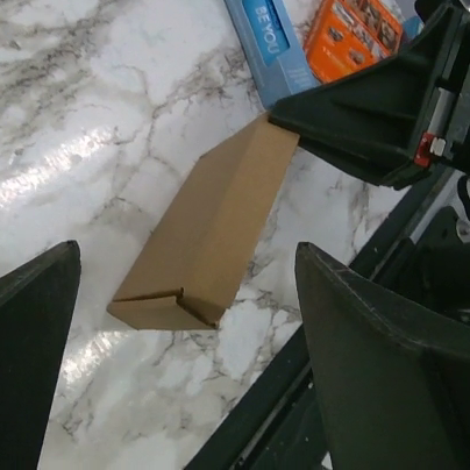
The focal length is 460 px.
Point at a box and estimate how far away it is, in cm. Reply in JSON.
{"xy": [180, 286], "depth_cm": 21.1}
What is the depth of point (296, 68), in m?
0.381
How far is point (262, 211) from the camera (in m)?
0.236
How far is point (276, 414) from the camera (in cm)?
32.6
